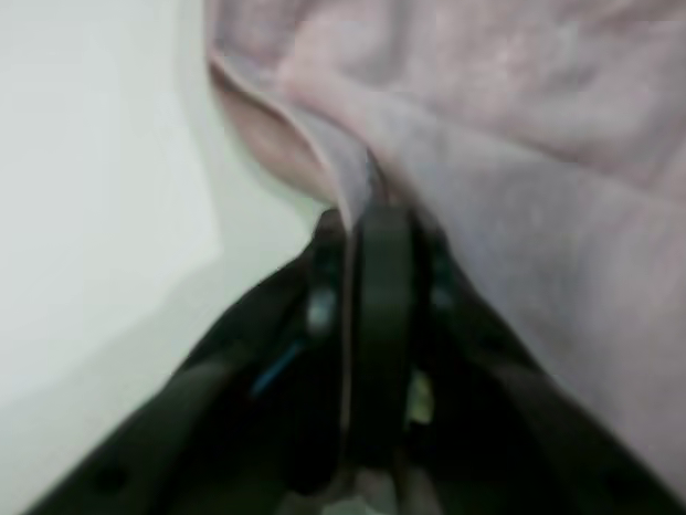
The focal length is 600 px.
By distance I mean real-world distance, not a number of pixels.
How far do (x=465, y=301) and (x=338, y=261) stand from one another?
0.070 feet

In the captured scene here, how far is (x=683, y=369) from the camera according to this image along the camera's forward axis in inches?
5.84

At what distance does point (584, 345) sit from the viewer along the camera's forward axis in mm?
147

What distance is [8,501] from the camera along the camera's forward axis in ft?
0.47

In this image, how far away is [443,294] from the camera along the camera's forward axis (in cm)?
9.3

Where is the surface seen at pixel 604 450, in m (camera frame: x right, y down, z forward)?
(0.029, 0.022, 0.065)

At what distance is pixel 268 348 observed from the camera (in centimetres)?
8.5

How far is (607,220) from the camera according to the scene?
0.15 m

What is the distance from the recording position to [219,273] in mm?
153

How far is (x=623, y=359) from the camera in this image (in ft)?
0.48

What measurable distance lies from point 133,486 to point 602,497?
0.05m

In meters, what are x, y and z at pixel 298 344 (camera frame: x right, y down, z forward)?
(-0.006, 0.013, 0.087)

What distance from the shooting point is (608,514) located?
5.6 cm

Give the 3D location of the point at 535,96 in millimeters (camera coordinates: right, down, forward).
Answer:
(47, -39, 146)
